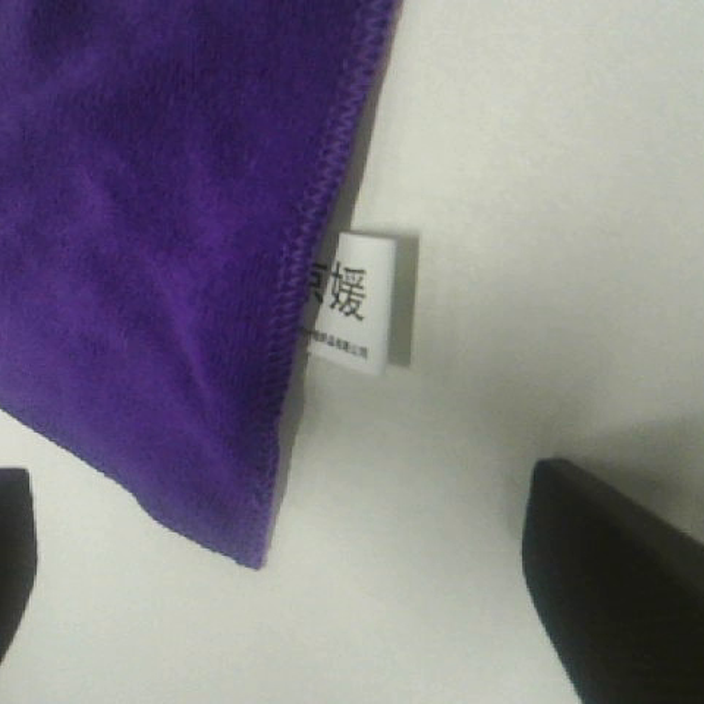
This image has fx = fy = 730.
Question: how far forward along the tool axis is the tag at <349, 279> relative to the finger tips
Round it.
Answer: The forward distance from the fingertips along the gripper's axis to the tag at <349, 279> is 2 centimeters.

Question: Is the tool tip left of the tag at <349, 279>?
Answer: Yes

